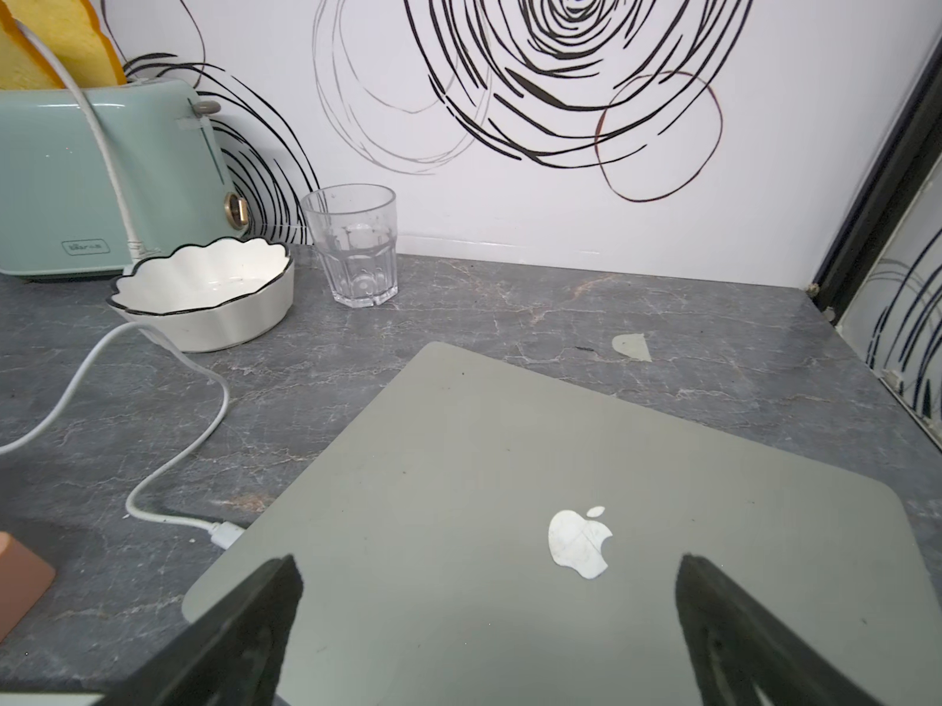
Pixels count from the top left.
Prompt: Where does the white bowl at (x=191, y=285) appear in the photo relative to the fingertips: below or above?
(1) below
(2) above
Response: 2

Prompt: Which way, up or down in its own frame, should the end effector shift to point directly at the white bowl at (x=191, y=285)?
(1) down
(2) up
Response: 1

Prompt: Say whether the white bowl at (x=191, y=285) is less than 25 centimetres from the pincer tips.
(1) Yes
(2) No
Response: 2

